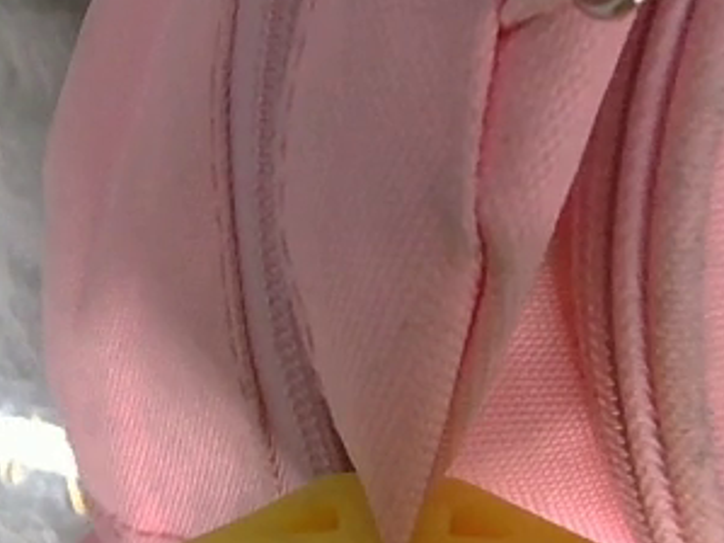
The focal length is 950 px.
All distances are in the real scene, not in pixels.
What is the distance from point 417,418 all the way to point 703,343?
0.124 ft

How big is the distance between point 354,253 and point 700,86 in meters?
0.041

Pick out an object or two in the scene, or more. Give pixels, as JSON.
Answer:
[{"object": "metal ring", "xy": [611, 6]}]

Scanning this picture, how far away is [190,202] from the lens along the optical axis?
10.0 cm

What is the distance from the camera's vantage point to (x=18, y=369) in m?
0.185

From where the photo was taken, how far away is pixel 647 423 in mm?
101

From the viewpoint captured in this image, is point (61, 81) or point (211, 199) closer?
point (211, 199)

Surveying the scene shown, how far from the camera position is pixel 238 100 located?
0.091 m

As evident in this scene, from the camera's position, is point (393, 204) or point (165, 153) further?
point (165, 153)

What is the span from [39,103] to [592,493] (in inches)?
4.53

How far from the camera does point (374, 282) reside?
77 mm

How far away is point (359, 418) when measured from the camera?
0.262 feet

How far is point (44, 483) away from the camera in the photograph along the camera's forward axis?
0.197 meters

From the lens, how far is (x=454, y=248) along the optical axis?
73 millimetres

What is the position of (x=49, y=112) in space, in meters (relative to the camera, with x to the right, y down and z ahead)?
(-0.056, -0.028, 0.168)

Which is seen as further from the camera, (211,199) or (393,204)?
(211,199)

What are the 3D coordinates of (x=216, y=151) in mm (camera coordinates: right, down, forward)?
(-15, -12, 95)
